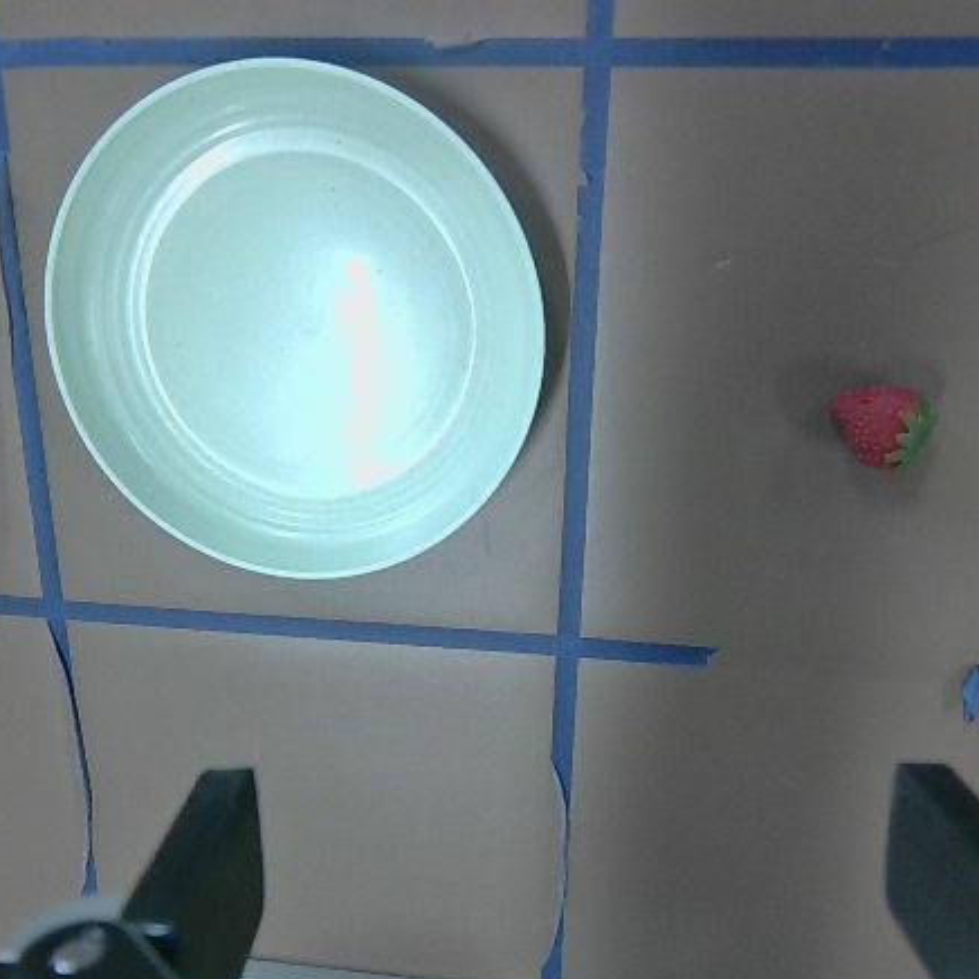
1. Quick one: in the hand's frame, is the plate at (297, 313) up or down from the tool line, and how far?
Up: 0.071 m
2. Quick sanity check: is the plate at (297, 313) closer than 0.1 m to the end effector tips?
No
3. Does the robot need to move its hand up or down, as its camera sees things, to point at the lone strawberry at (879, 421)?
Up
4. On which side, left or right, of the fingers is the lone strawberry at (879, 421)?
Right
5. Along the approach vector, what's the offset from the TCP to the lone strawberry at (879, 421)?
About 0.235 m
